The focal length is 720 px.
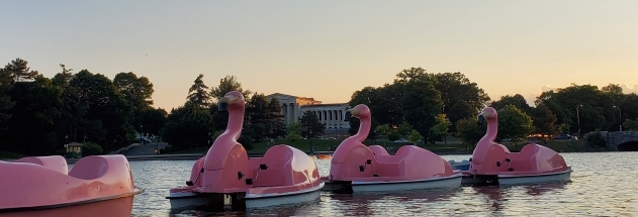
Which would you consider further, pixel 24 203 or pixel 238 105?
pixel 238 105

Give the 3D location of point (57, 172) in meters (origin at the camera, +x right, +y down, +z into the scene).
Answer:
(-4.19, 1.02, 11.18)

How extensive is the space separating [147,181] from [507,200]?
62.5 ft

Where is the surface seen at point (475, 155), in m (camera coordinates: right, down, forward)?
(6.11, 1.87, 28.59)

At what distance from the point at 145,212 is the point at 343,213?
16.3ft

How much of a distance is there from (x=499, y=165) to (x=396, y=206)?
10773 millimetres

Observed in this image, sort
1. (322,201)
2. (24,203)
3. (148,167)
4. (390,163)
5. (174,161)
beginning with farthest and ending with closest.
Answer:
1. (174,161)
2. (148,167)
3. (390,163)
4. (322,201)
5. (24,203)

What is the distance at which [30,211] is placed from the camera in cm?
1068

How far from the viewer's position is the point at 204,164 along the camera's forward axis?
18068 mm

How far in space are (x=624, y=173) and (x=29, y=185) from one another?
34.3 metres

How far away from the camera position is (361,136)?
83.3 feet

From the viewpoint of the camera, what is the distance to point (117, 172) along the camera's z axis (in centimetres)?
1297

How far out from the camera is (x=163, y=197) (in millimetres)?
22814

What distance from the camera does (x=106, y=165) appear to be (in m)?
13.0

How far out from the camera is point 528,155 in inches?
1154

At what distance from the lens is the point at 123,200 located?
43.1 feet

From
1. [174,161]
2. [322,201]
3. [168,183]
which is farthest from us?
[174,161]

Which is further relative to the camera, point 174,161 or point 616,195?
point 174,161

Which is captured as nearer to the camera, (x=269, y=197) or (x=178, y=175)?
(x=269, y=197)

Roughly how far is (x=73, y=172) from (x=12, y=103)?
2578 inches

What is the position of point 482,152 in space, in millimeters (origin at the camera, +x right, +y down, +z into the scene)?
(6372, 1745, 28552)

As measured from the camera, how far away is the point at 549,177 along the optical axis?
29126 millimetres

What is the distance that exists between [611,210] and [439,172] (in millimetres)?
8077
